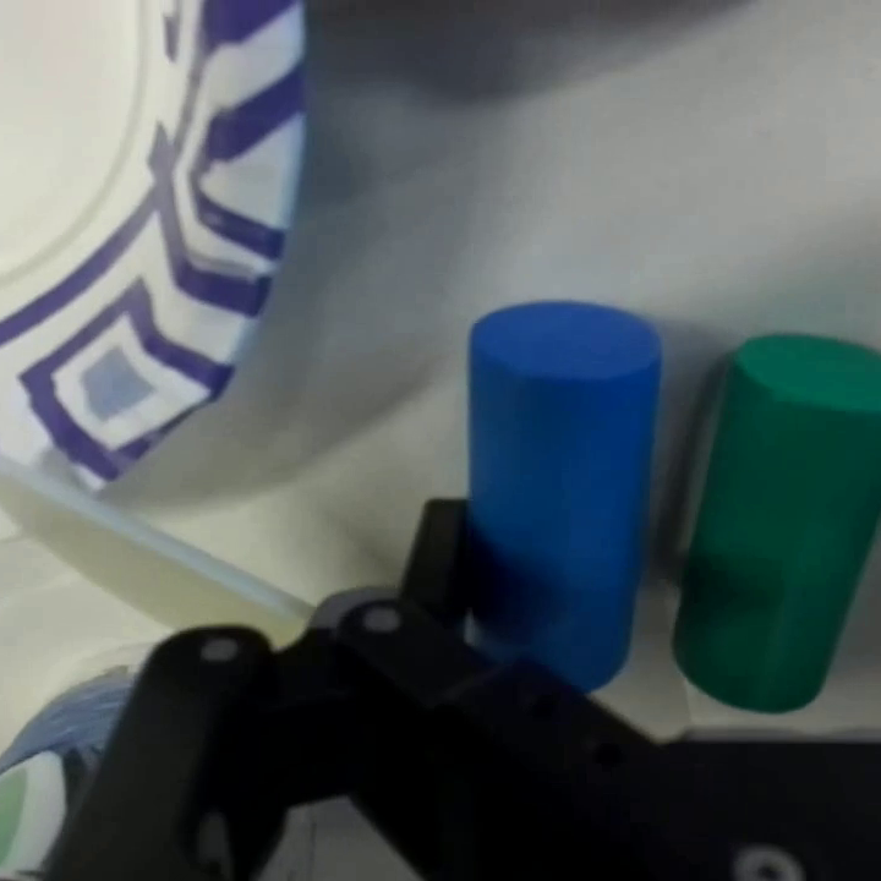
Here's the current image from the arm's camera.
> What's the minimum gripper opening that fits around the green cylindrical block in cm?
3 centimeters.
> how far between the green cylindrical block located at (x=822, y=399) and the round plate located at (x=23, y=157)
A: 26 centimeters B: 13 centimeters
B
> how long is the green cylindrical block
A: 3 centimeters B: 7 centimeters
B
